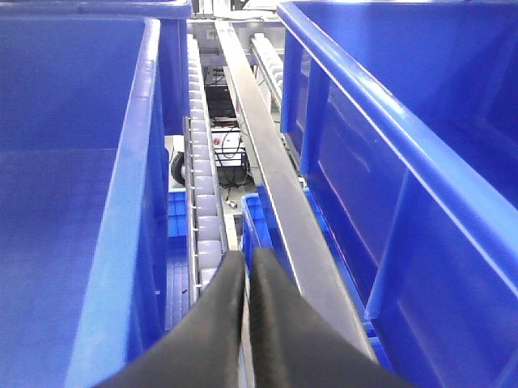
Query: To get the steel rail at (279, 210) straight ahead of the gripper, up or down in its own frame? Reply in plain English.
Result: To aim directly at the steel rail at (279, 210), the end effector must shift, in its own frame, down.
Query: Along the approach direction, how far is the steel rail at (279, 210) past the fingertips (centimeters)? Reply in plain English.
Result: Ignoring sideways offset, the steel rail at (279, 210) is ahead of the fingertips along the gripper's pointing direction by 20.2 centimeters.
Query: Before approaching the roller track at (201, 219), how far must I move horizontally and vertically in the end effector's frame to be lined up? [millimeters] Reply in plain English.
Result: To center the roller track at (201, 219) on the tool axis, the gripper moves 47 millimeters left and 128 millimeters down.
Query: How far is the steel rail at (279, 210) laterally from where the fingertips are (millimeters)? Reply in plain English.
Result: The arm's lateral step to align the jaws with the steel rail at (279, 210) is 28 millimeters right.
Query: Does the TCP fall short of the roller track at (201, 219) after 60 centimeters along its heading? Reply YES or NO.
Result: NO
